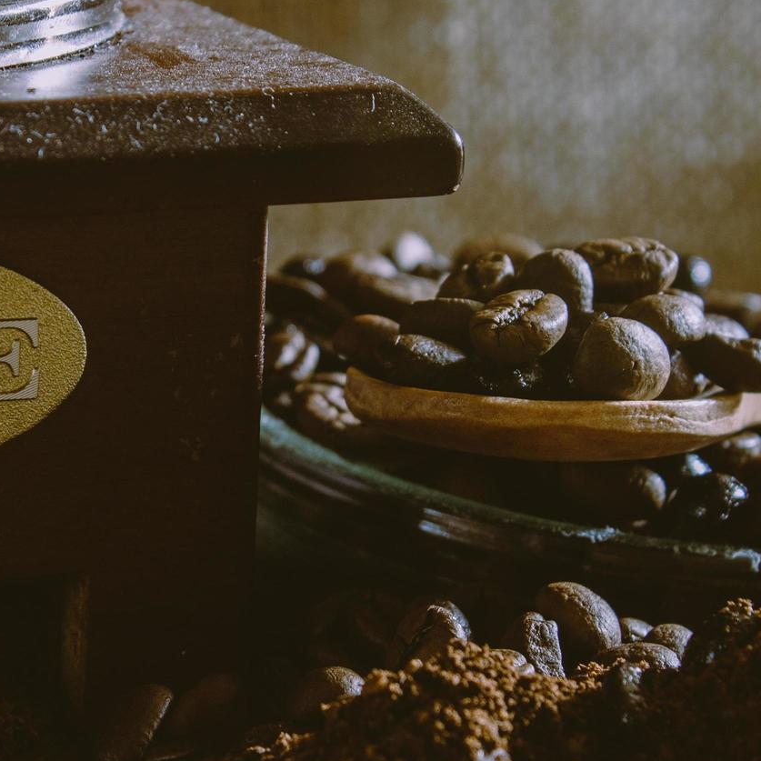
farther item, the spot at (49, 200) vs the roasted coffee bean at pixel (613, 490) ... the roasted coffee bean at pixel (613, 490)
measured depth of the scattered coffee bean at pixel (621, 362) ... 8.3 in
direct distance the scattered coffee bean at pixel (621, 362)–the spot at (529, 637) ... 1.2 in
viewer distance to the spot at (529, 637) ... 7.9 in
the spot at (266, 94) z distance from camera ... 7.5 in
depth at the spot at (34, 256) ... 7.5 in
